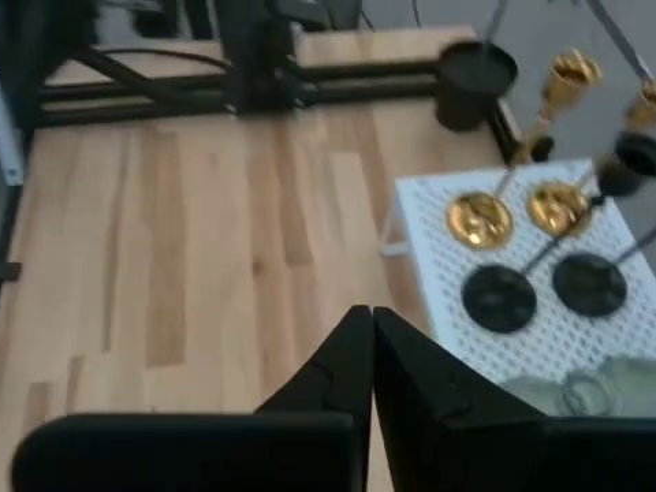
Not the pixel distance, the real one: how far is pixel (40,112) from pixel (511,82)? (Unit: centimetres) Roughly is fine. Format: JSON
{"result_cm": 72}

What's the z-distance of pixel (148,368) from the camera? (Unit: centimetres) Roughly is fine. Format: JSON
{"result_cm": 52}

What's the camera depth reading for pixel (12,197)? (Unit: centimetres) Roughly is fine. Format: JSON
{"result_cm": 64}

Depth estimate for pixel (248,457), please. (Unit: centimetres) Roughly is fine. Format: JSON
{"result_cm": 3}

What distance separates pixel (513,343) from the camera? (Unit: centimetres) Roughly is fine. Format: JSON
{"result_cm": 39}

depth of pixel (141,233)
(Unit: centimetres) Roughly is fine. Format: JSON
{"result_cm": 62}

